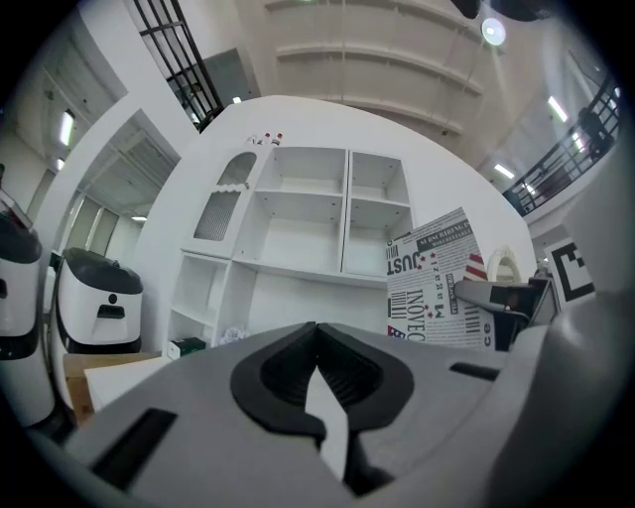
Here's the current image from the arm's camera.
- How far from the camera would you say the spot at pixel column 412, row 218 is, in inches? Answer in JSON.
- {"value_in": 21.1}
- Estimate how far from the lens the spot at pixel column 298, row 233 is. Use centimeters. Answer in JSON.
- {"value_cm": 80.1}
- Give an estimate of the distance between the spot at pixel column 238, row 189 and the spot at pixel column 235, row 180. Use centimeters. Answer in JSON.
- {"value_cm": 8.1}
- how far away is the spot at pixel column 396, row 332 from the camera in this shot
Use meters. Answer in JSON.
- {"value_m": 0.222}
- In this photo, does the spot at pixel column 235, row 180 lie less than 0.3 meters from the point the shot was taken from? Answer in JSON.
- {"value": false}
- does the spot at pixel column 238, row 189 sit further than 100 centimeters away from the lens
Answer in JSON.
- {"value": false}
